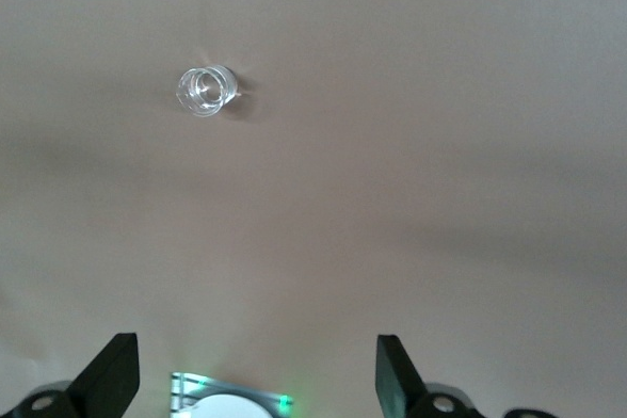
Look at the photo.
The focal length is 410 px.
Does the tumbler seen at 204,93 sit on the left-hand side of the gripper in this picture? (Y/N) Y
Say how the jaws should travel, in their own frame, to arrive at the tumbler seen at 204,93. 8.3 centimetres left, then 13.9 centimetres up, then 33.0 centimetres forward
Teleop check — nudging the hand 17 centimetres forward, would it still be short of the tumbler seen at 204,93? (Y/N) Y
